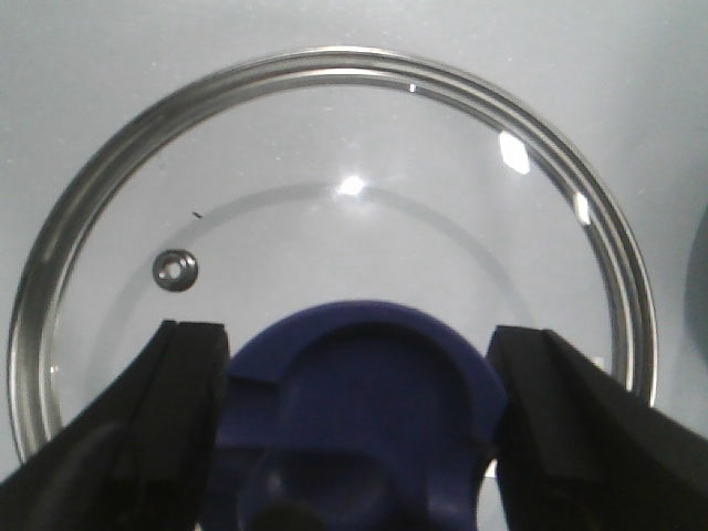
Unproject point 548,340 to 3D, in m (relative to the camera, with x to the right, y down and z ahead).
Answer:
(0.036, 0.018, 0.102)

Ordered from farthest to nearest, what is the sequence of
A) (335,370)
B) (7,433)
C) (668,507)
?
(7,433)
(335,370)
(668,507)

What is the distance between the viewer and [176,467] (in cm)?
7.6

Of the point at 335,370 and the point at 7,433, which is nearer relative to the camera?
the point at 335,370

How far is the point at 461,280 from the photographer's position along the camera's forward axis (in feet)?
0.68

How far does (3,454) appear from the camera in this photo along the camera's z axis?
20.0 centimetres

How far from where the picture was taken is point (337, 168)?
7.86 inches

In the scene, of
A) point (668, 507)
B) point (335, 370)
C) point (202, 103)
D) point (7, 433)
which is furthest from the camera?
point (7, 433)

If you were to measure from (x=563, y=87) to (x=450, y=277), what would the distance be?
82 mm

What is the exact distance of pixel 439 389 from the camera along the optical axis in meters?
0.09

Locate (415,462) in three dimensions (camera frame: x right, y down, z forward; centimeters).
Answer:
(1.0, 3.7, 9.1)

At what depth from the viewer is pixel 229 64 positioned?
193mm

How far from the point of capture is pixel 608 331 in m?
0.21

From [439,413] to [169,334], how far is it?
5.0 cm

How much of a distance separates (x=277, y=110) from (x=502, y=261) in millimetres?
101

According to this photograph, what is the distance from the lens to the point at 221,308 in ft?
0.66

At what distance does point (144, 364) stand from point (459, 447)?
0.06 meters

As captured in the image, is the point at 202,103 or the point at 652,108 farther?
the point at 652,108

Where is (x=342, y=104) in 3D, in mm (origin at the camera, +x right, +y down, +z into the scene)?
(-5, -50, 198)

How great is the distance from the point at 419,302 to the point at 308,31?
10.7cm

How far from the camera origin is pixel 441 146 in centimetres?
20.2
